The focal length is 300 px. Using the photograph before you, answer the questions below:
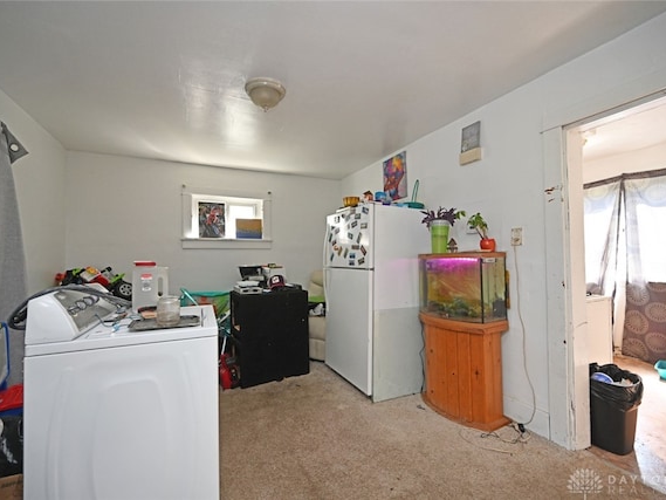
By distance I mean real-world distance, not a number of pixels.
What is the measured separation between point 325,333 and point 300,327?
371 mm

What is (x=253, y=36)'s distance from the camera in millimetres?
1525

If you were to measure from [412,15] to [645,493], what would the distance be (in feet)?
8.37

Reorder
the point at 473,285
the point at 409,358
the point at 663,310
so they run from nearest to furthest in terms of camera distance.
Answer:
the point at 473,285 → the point at 409,358 → the point at 663,310

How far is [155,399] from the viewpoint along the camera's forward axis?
1.07m

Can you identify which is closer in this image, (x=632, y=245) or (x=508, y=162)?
(x=508, y=162)

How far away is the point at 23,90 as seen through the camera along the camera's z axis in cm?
195

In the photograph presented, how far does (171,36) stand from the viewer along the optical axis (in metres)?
1.50

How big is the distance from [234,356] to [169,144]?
2220mm

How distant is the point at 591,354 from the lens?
237 centimetres

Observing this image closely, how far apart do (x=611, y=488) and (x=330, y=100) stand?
2.76 m

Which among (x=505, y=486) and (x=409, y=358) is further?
(x=409, y=358)

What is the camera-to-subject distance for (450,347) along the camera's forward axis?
2.23 meters

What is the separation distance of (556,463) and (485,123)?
2.25 meters

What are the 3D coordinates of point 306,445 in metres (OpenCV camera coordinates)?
(-0.17, 1.22, 1.86)

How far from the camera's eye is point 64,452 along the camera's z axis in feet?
3.19

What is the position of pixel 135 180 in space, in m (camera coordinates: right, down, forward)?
(-2.26, -0.79, 3.31)

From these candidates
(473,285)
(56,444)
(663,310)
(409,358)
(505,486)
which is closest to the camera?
(56,444)

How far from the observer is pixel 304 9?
136 cm

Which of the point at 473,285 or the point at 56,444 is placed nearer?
the point at 56,444

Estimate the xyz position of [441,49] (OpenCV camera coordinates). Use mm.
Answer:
(597, -1105, 1670)

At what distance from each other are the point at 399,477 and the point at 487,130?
7.82 ft

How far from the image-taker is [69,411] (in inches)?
38.3
